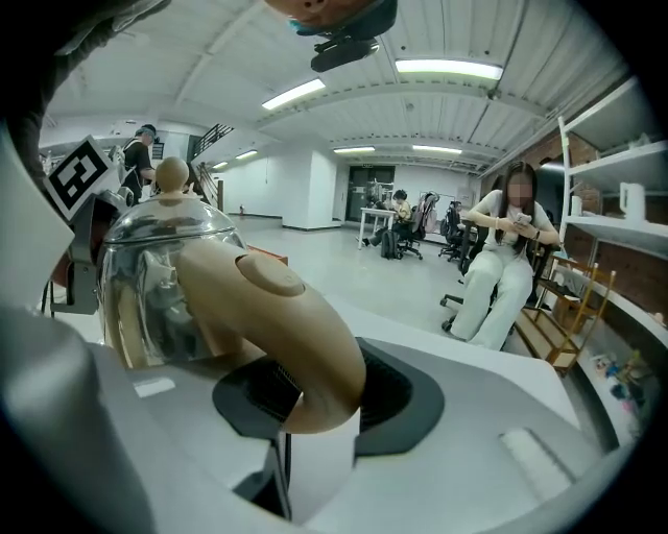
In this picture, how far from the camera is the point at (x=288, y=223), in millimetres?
4309 millimetres.
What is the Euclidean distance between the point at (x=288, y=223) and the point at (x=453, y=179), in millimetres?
4775 millimetres.
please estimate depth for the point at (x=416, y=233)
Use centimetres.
252.9 centimetres.
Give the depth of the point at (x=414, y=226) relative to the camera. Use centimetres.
246.6 centimetres.
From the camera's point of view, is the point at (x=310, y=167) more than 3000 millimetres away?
Yes.
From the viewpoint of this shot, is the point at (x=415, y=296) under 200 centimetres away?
Yes.
